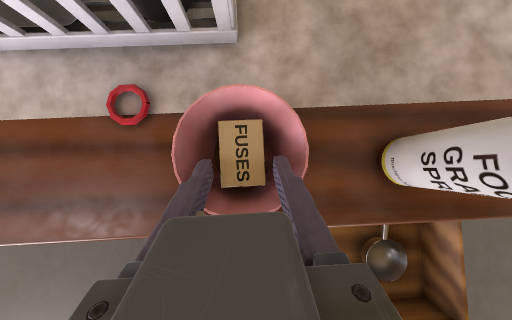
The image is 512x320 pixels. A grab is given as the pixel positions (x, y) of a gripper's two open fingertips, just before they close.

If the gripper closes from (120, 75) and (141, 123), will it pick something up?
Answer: No

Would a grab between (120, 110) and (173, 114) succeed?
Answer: No

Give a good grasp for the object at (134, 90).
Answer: [[102, 105], [157, 106]]

